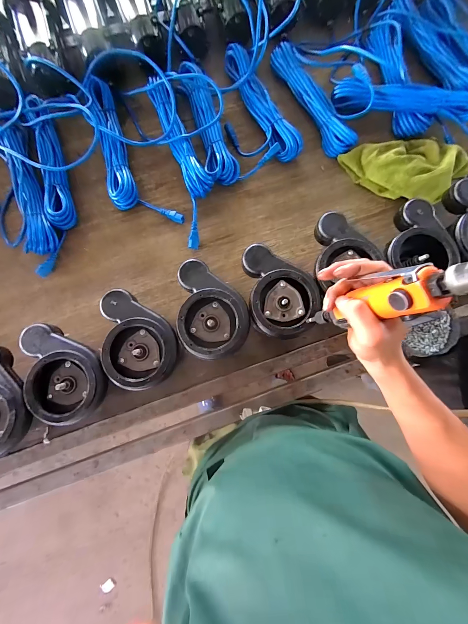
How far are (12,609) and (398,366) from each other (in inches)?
79.44

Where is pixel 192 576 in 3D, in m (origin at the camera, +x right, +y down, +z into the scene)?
(-0.043, 0.276, 0.273)

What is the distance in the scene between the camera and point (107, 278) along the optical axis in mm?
630

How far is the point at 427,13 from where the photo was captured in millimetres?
738

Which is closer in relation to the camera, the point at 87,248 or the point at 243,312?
the point at 243,312

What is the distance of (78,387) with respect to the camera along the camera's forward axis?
43.1cm

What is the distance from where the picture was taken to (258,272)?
44.8cm

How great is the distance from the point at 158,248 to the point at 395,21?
2.865 ft

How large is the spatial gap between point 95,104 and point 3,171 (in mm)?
314

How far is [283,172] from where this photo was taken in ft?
2.31

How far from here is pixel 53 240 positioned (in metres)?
0.62

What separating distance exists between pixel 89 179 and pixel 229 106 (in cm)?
43.3

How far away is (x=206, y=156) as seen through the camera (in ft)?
2.17

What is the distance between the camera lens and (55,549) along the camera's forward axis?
4.241 feet

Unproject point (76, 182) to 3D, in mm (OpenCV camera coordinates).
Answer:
(-406, -333, 677)

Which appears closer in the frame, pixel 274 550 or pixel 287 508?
pixel 274 550

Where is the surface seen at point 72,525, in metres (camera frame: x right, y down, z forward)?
(-0.813, 1.080, 1.324)

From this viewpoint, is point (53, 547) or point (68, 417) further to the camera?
point (53, 547)

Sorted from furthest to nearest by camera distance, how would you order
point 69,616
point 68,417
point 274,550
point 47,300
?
point 69,616 → point 47,300 → point 68,417 → point 274,550

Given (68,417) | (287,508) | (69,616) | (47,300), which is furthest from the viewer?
(69,616)

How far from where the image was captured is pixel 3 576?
123.2 centimetres

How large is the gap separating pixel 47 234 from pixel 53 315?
193mm

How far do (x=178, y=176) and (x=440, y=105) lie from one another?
689 millimetres
